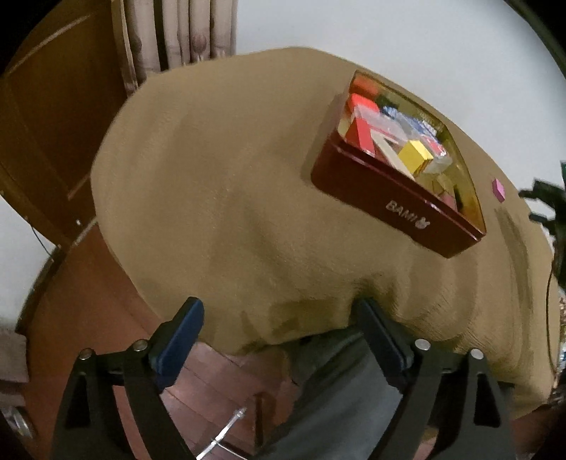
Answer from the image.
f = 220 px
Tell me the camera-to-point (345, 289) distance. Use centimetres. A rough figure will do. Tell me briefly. The distance between the lens and point (345, 289) is 16 cm.
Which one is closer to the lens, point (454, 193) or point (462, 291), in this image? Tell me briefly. Comparing how far point (454, 193) and point (462, 291) are from the camera, the nearer is point (462, 291).
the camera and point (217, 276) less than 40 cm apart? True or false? true
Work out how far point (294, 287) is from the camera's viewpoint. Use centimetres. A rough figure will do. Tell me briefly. In camera coordinates, point (294, 287) has a depth of 16 cm.
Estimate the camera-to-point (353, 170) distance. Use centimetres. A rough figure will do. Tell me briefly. Point (353, 170) has a depth from the camera of 15 cm.
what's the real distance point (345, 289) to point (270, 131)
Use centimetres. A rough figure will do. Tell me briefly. Measured in 3D, the distance from point (345, 289) to point (270, 131) is 16 cm.
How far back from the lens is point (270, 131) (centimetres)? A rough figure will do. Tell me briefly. Point (270, 131) lies at roughly 19 cm from the camera.
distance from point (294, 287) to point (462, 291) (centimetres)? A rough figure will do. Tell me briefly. As the crow flies, point (294, 287) to point (462, 291) is 18 cm.
